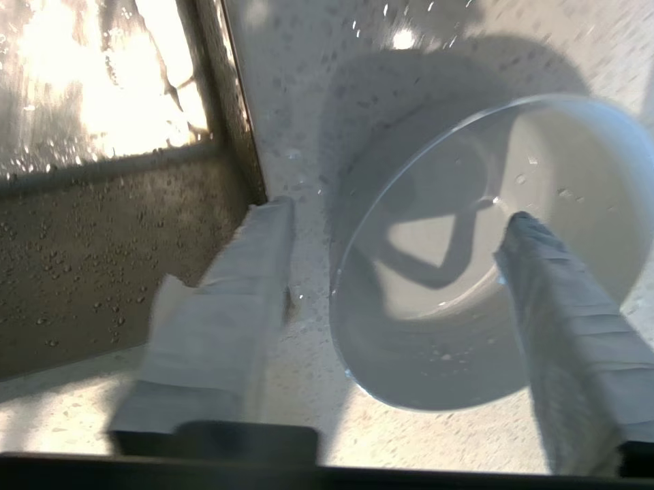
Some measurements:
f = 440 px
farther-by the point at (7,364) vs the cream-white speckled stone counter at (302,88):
2.3 in
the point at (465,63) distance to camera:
6.0 in
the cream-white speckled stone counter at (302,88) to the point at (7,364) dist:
7.1 in
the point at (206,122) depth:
13.6 in
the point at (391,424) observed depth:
9.4 in
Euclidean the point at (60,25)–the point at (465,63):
11.2 in
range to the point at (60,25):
12.0 in
